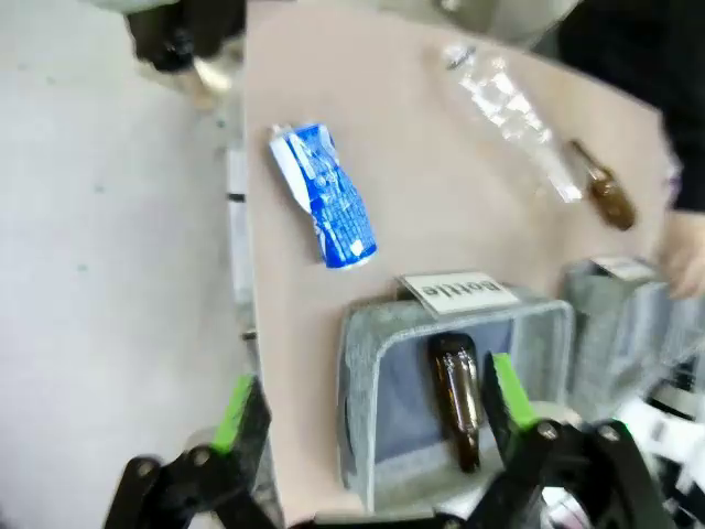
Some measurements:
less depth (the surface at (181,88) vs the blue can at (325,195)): blue can at (325,195)
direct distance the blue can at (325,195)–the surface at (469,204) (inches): 7.9
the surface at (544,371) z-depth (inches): 18.9
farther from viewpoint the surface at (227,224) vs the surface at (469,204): surface at (227,224)
